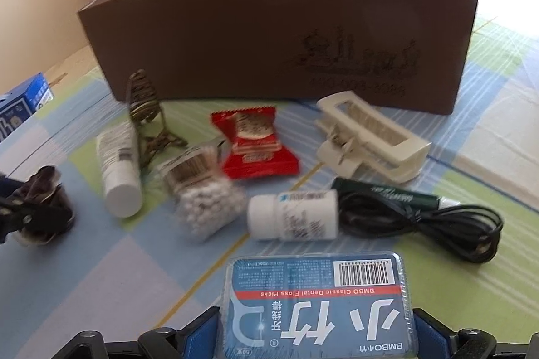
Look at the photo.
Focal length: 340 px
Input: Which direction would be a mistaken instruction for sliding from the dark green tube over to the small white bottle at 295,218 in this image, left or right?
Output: right
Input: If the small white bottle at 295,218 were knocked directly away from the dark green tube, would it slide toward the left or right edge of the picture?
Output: left
